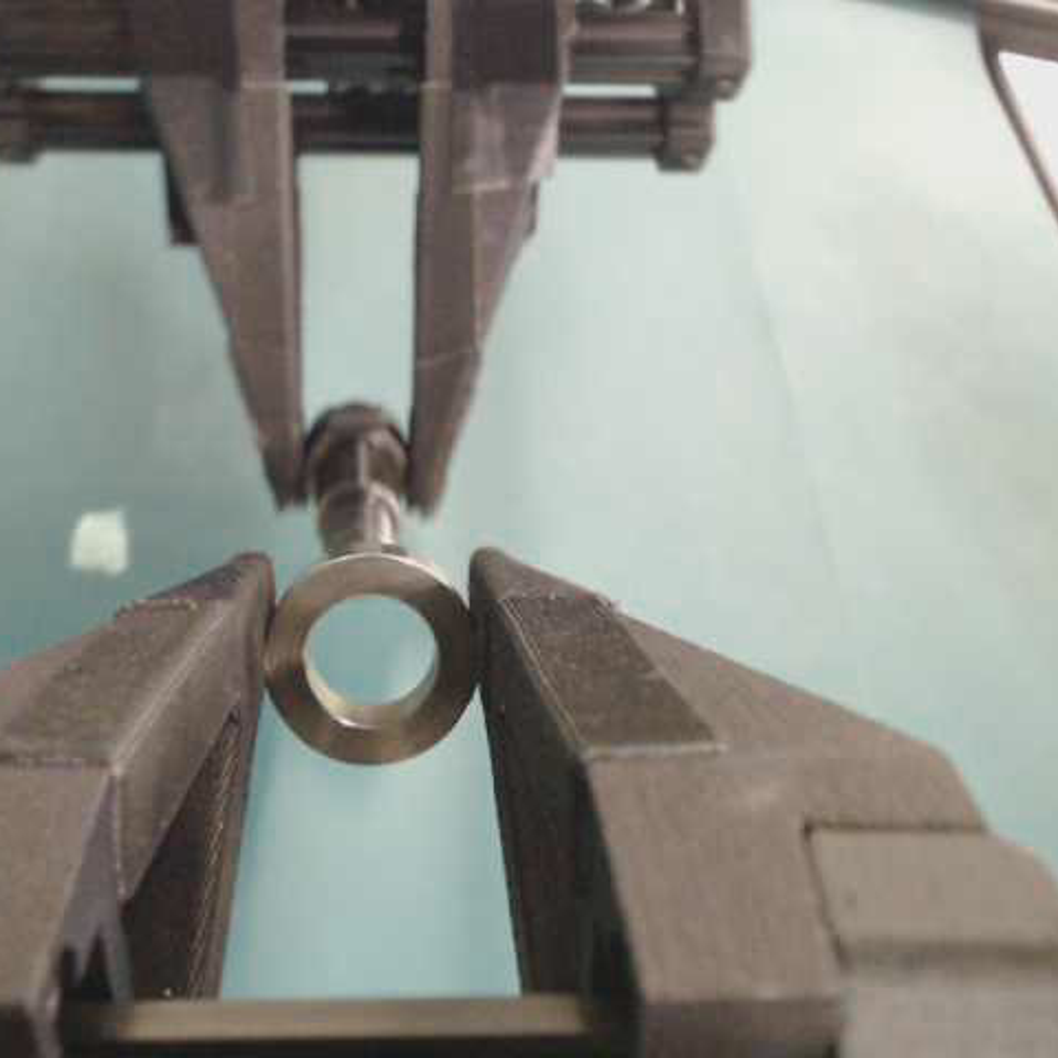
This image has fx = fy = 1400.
open gripper how much for the small white scrap at (x=100, y=538)? In m, please.
0.013 m.
What distance separates the small white scrap at (x=100, y=538) from the camera? In m, please.
0.318 m.
Checking: how far is the small white scrap at (x=100, y=538) from the thick silvery metal washer at (x=373, y=655)? In m, please.
0.067 m.
